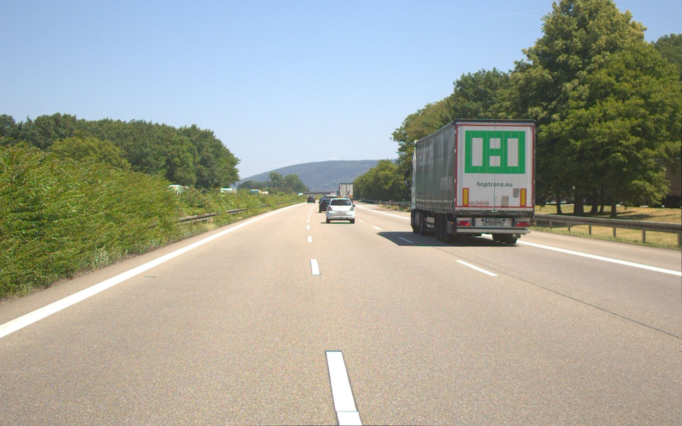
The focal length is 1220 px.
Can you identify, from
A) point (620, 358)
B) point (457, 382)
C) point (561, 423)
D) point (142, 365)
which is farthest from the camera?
point (620, 358)

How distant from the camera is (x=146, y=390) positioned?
9.64 m

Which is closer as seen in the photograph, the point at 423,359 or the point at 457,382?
the point at 457,382

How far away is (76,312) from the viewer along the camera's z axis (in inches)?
631

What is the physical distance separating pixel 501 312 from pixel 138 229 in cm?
1530

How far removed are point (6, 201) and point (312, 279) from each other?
6039 millimetres

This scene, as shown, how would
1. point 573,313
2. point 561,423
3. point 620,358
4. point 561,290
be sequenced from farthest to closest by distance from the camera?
point 561,290 > point 573,313 > point 620,358 > point 561,423

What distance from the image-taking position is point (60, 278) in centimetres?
2053

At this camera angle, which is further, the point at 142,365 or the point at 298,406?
the point at 142,365

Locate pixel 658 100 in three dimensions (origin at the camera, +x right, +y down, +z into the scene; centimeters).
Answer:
(2034, -685, 7740)

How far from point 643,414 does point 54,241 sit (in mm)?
13704

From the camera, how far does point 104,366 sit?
1094 centimetres

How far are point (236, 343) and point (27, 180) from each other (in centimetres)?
893

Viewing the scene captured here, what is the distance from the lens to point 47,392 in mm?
9506

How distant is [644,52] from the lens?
260ft

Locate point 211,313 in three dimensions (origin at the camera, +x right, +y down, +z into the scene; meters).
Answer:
(-1.64, 1.35, 15.76)

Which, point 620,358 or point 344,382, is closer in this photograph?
point 344,382

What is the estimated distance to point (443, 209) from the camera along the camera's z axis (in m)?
46.5

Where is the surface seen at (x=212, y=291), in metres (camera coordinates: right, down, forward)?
(-2.01, 1.32, 19.45)

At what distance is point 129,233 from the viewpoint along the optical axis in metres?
28.8

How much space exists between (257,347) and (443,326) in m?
2.99

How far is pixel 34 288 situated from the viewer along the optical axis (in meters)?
18.9

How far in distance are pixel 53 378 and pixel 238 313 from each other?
5733 mm
